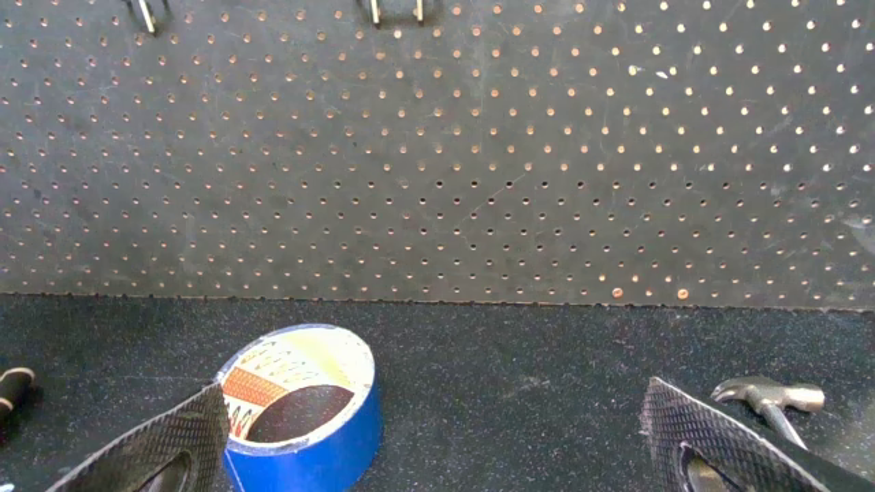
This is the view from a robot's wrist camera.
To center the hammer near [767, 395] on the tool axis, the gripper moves 19.6 centimeters right and 12.8 centimeters down.
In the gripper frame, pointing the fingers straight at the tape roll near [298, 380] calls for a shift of 9.3 centimeters left and 14.2 centimeters down.
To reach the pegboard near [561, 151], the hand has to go right.
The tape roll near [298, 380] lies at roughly 29.6 centimeters from the camera.
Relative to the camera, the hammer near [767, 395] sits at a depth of 26.5 centimeters.
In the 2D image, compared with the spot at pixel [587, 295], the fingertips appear lower.
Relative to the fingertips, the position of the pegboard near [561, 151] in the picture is higher.
